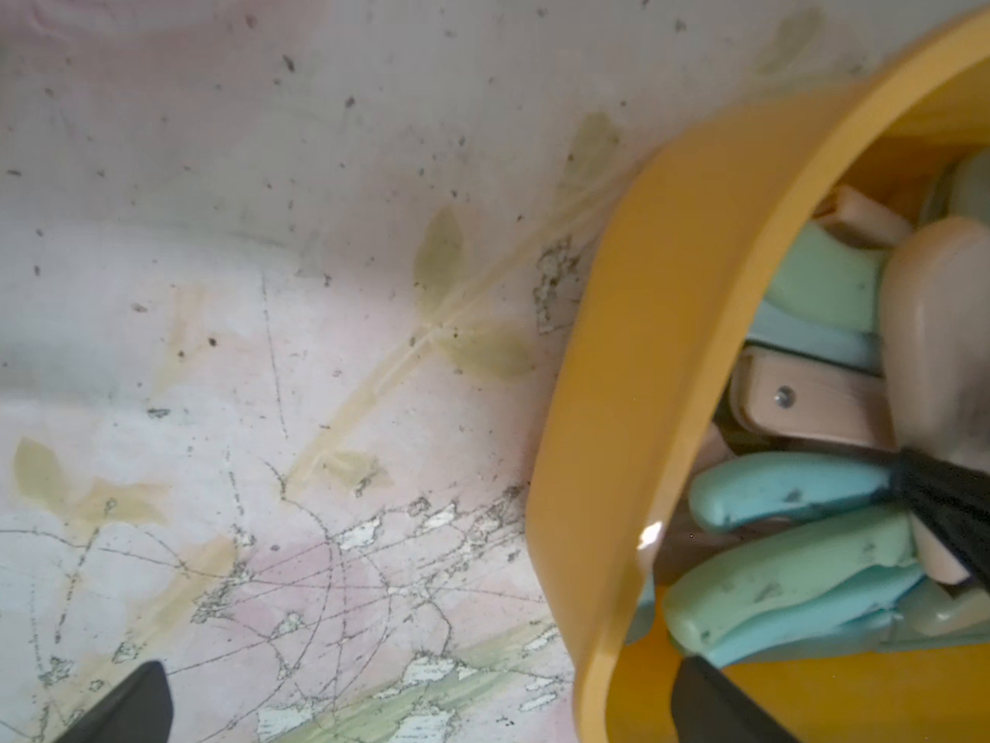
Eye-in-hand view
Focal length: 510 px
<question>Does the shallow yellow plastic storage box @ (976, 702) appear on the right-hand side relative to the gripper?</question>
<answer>Yes.</answer>
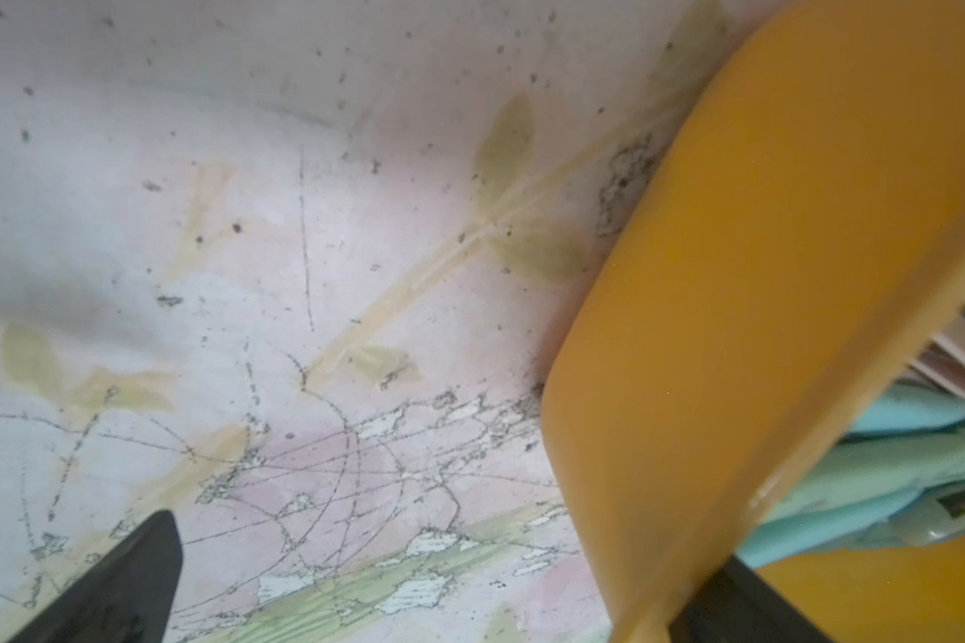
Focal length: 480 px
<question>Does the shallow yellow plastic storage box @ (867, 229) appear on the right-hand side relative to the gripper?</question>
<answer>Yes.</answer>
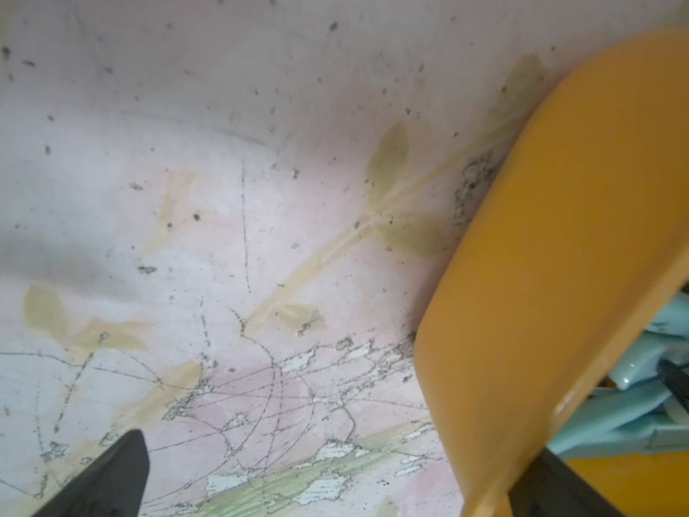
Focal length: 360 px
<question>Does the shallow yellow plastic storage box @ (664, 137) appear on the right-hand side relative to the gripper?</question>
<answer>Yes.</answer>
